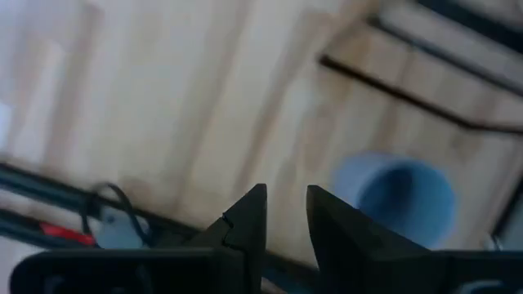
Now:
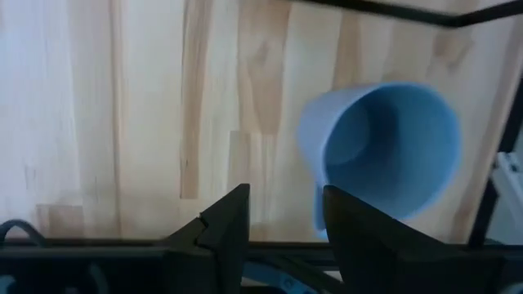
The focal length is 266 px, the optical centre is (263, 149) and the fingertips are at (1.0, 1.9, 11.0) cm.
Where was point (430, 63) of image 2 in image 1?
[446, 150]
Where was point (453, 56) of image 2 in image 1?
[465, 150]
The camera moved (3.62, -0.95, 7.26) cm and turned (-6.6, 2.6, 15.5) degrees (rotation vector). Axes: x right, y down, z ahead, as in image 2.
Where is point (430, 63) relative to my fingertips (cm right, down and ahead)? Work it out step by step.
In image 1: (446, 150)
Lens distortion: small, but the point shifts too little to triangulate reliably
Estimated depth ≈ 24.4 cm
Right of the camera ≈ 15.5 cm
Down from the camera ≈ -8.1 cm
Offset = (right, down, depth) − fingertips = (15.5, -8.1, 24.4) − (1.0, 1.9, 11.0) = (14.5, -10.0, 13.4) cm
Is that point where the fingertips would close? no
